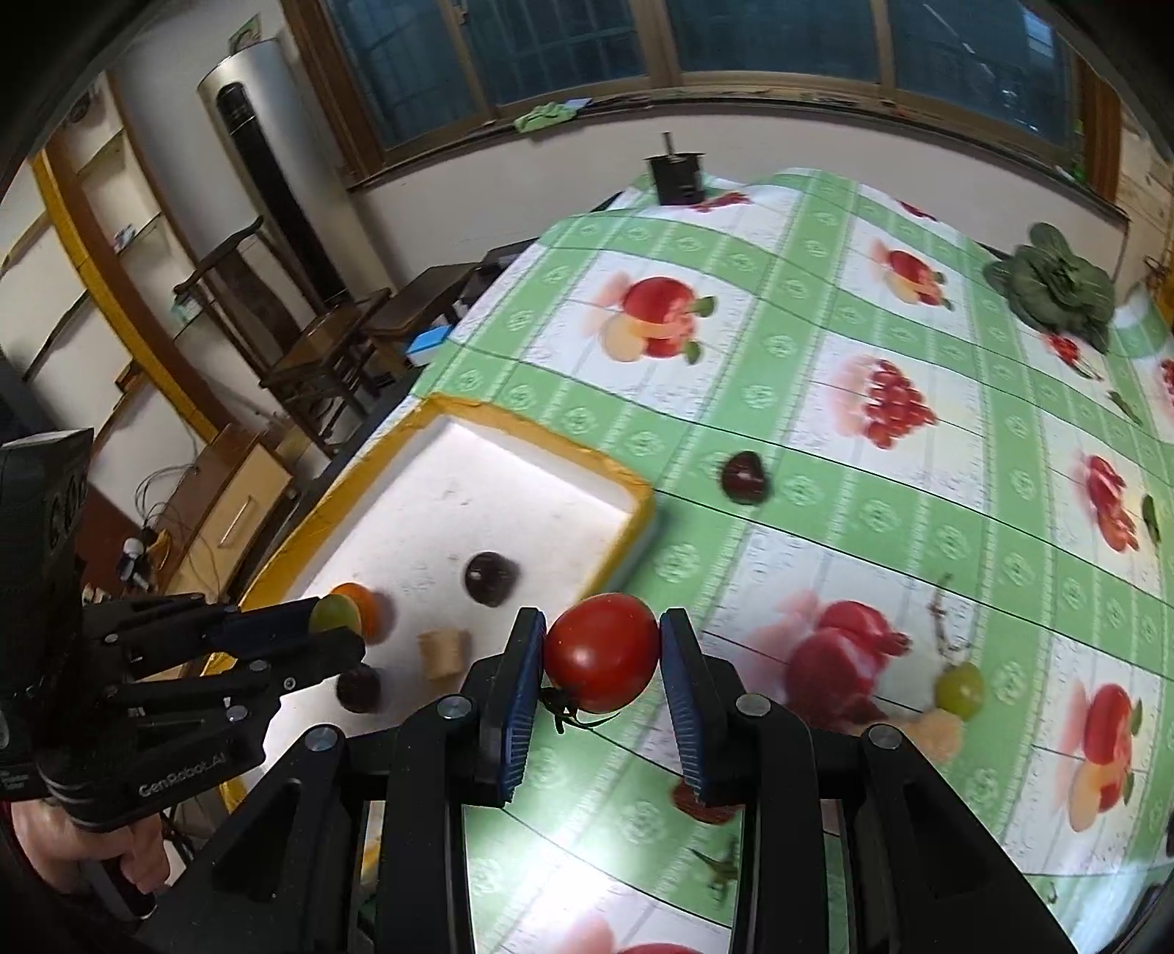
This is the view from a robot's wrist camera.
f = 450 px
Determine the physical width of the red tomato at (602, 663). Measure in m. Best guess: 0.029 meters.
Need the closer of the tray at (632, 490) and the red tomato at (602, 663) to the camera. The red tomato is closer to the camera.
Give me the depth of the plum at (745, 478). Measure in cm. Close to 23.4 centimeters.
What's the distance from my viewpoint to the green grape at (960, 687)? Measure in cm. I'd estimate 14.3 centimeters.
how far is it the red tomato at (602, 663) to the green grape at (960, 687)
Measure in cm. Around 17.1 centimeters.
